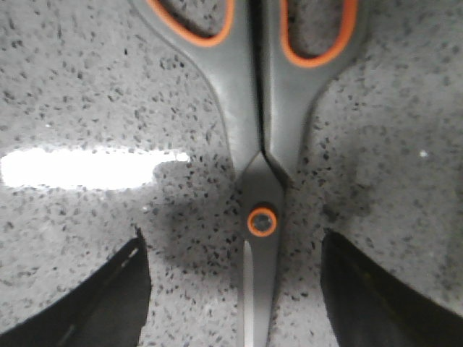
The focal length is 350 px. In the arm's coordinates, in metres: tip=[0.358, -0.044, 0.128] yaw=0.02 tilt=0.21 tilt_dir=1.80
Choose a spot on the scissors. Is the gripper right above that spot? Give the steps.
Scissors: pixel (268, 87)
Where the gripper would land: (237, 245)
Gap right in the picture ~ 0.012 m
Gap up in the picture ~ 0.057 m
Picture right, in the arm's axes = (cos(yaw), sin(yaw)) = (cos(0.02), sin(0.02)) = (1.000, 0.020)
Picture up, in the arm's axes = (-sin(yaw), cos(yaw)) = (-0.020, 1.000)
Move = gap right * picture right + gap up * picture up = 0.012 * (1.000, 0.020) + 0.057 * (-0.020, 1.000) = (0.011, 0.057) m
New position = tip + move = (0.358, -0.044) + (0.011, 0.057) = (0.369, 0.013) m
Distance to move = sqrt(0.011**2 + 0.057**2) = 0.058 m
Lined up (within 0.02 m)? 0.058 >= 0.02, so no
